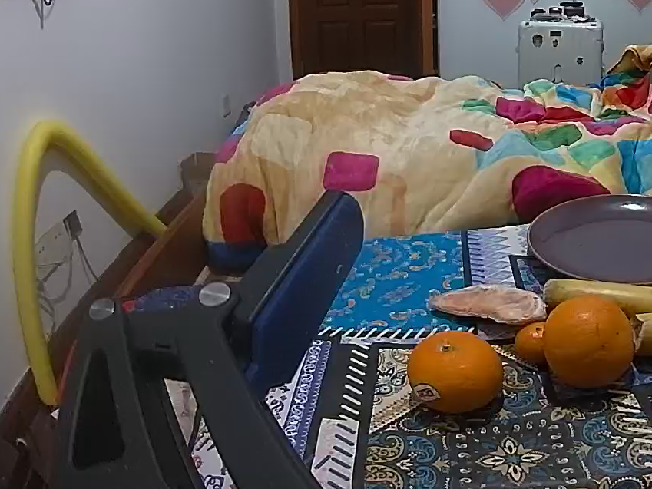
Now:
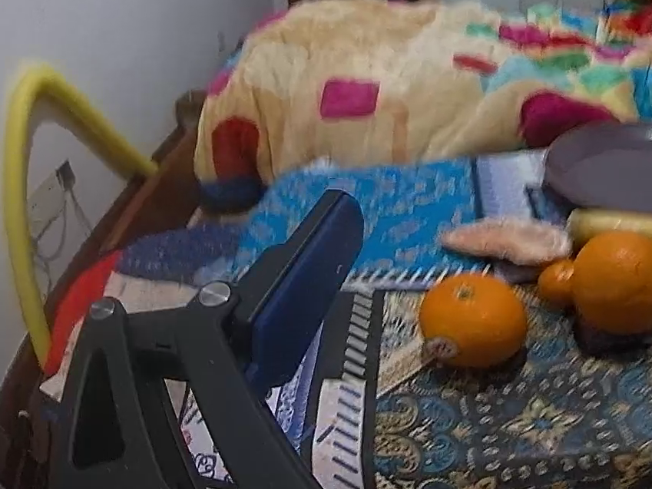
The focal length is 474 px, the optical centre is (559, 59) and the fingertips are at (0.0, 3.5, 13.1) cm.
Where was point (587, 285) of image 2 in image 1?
[554, 342]
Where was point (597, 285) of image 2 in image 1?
[563, 342]
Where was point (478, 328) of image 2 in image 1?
[458, 377]
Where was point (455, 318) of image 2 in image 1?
[437, 368]
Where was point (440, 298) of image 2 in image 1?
[425, 351]
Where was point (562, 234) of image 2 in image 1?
[538, 299]
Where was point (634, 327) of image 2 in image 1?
[596, 380]
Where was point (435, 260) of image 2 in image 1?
[425, 322]
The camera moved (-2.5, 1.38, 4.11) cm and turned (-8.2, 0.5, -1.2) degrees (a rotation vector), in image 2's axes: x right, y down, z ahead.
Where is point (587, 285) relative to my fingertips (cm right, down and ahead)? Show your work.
Same point in image 1: (554, 342)
Lens distortion: too large to triangulate
Depth by eye: about 24.5 cm
Right of the camera: about 1.6 cm
Down from the camera: about 12.7 cm
From the fingertips = (right, down, depth) - fingertips = (1.6, 12.7, 24.5) - (0.0, 3.5, 13.1) = (1.6, 9.2, 11.4) cm
If I closed now, would that point be between the fingertips? no
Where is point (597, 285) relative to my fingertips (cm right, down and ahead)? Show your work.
Same point in image 1: (563, 342)
Lens distortion: too large to triangulate
Depth by eye: about 24.2 cm
Right of the camera: about 2.2 cm
Down from the camera: about 12.6 cm
From the fingertips = (right, down, depth) - fingertips = (2.2, 12.6, 24.2) - (0.0, 3.5, 13.1) = (2.2, 9.1, 11.1) cm
If I closed now, would that point be between the fingertips? no
